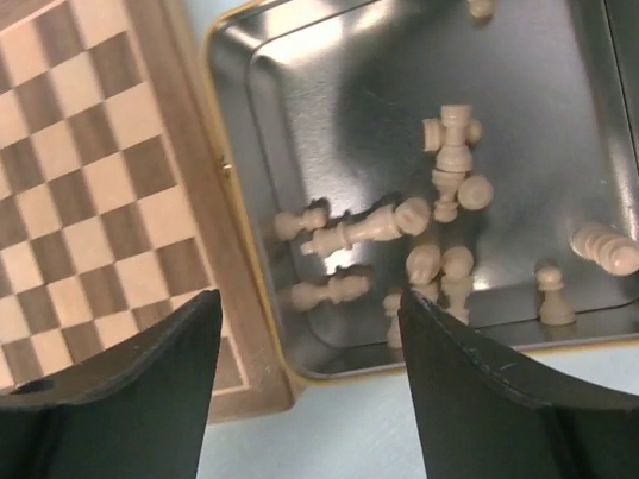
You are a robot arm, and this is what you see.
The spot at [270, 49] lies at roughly 25.5 centimeters from the camera.
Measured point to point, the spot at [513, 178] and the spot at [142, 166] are 20.2 centimeters apart.
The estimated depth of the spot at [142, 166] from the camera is 26.6 centimeters.
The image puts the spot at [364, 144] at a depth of 25.1 centimeters.
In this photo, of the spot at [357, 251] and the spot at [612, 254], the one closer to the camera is the spot at [612, 254].
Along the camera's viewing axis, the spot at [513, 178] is 23.3 centimeters out.
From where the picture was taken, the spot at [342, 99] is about 25.1 centimeters away.
